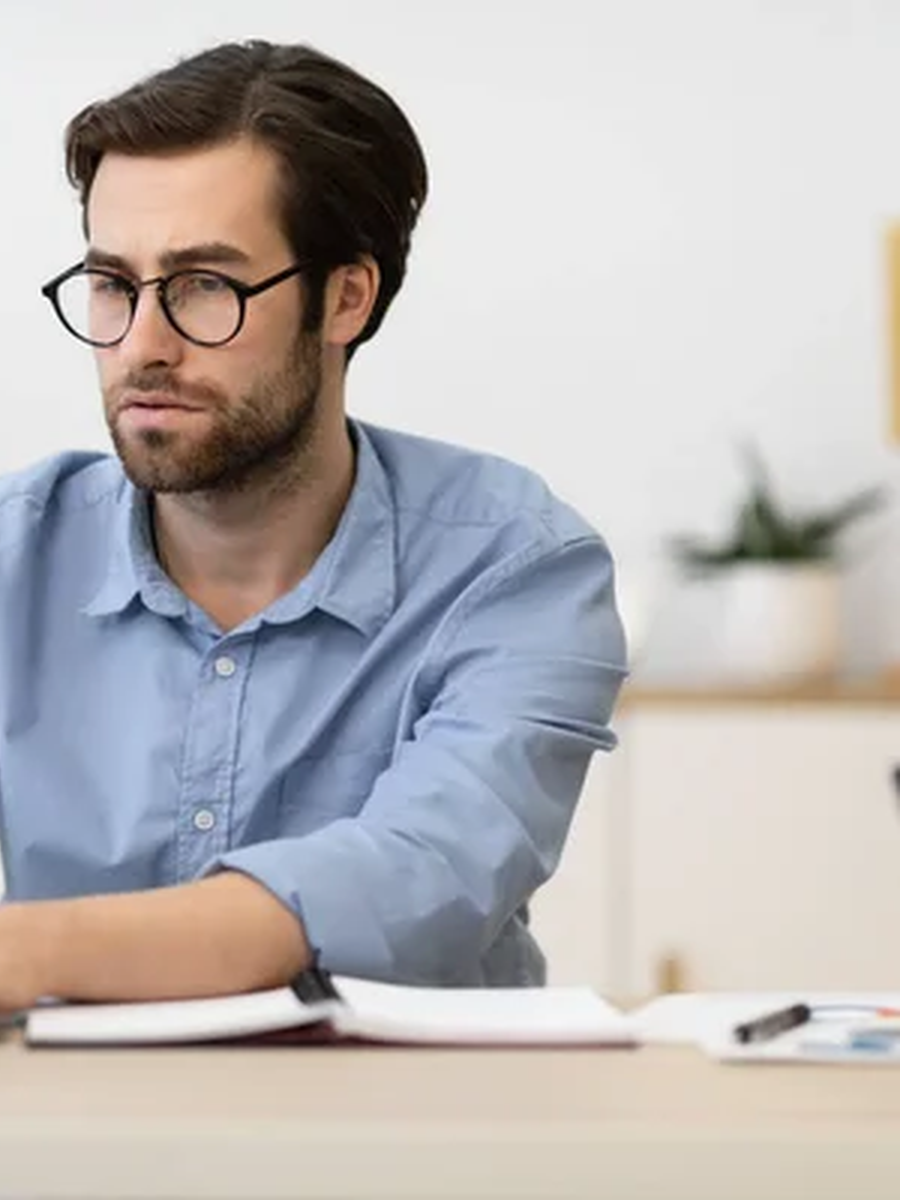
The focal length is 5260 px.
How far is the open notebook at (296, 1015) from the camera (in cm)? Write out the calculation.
Opposite edges: (30, 1011), (619, 1011)
Physical size across the line of sight ≈ 30.8 cm
Size in the image = 619 - 30 = 589 px
Depth = focal length × physical size / size in the image = 5260 × 30.8 / 589 = 275.1 cm
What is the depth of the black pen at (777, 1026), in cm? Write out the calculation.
Opposite edges: (733, 1039), (812, 1010)
Physical size across the line of sight ≈ 4.4 cm
Size in the image = √((812 - 733)² + (1039 - 1010)²) = 84 px
Depth = focal length × physical size / size in the image = 5260 × 4.4 / 84 = 275.5 cm
